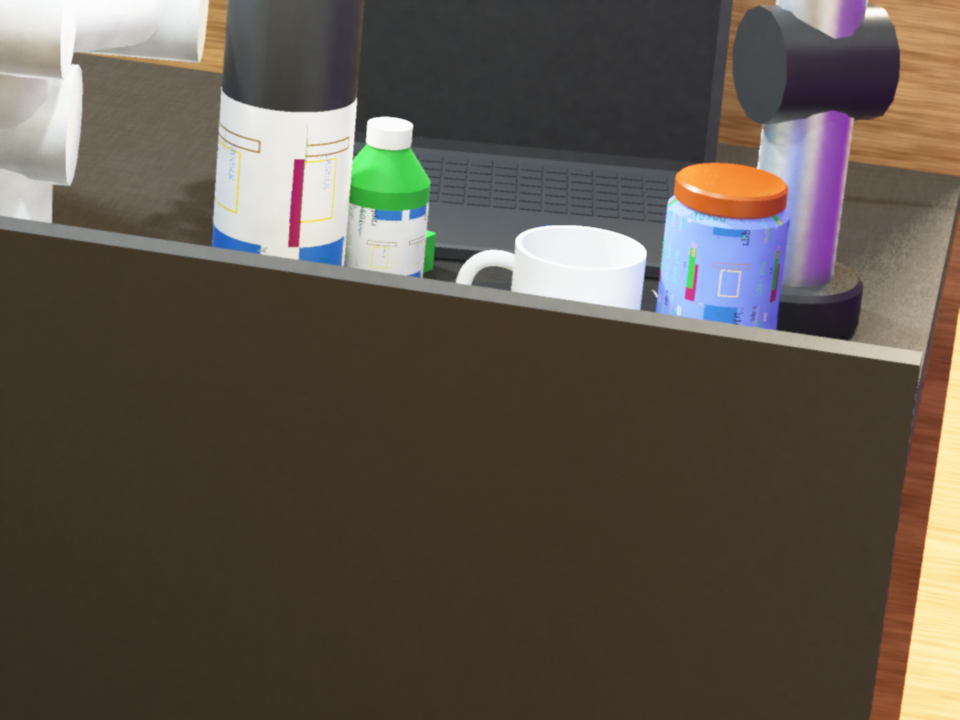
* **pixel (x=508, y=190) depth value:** 253 cm
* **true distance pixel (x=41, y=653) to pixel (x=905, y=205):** 100 cm
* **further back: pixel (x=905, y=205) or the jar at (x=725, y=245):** pixel (x=905, y=205)
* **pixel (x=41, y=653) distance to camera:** 184 cm
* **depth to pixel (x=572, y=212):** 249 cm
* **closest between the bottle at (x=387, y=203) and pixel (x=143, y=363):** pixel (x=143, y=363)
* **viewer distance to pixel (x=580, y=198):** 253 cm
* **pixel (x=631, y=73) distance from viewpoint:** 259 cm
